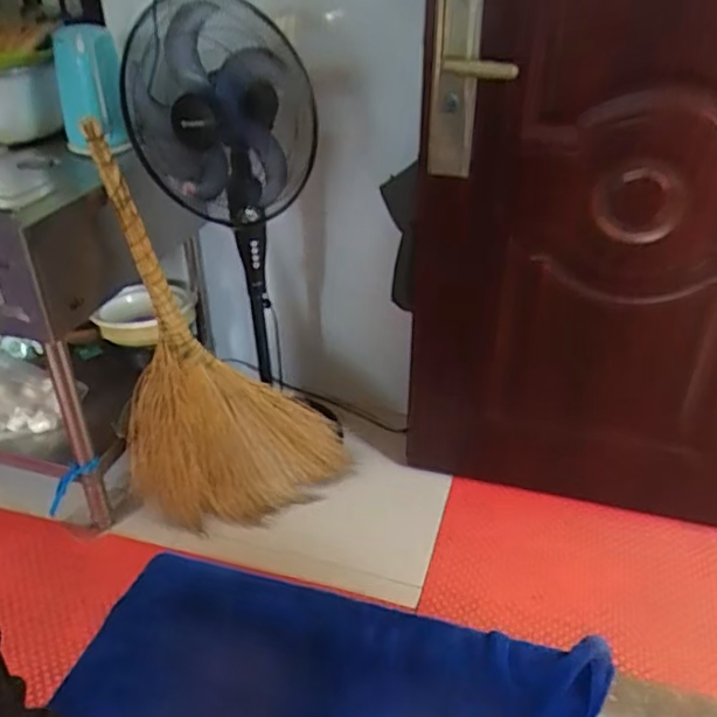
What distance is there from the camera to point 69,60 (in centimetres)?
134.9

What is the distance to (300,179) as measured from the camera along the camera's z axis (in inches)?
52.98

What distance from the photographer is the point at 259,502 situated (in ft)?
5.40

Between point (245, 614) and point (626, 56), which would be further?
point (626, 56)

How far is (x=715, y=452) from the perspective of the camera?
5.002 ft

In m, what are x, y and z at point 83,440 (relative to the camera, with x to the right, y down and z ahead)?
(-0.575, 0.172, 1.443)

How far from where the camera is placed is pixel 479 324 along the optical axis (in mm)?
1599

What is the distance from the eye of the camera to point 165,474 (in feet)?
5.22

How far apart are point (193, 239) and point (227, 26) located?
0.74m

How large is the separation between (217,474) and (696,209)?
1.14 m

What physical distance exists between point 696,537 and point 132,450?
1.30m

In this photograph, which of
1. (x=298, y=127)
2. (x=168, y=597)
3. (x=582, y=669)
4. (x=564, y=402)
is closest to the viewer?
(x=582, y=669)

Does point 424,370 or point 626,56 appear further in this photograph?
point 424,370

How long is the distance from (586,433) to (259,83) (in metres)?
1.05

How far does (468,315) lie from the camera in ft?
5.24

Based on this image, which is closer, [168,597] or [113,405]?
[168,597]

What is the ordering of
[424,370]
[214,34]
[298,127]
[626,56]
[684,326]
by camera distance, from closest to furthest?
[626,56] → [214,34] → [298,127] → [684,326] → [424,370]

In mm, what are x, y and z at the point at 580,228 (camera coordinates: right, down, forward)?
(402, -235, 1247)

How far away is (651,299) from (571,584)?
2.118ft

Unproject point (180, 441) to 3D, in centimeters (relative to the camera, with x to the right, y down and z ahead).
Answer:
(-40.2, 18.9, 155.8)

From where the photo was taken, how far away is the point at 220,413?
1533mm

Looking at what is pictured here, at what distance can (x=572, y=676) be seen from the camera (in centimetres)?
48.2

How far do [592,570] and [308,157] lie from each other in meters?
1.07
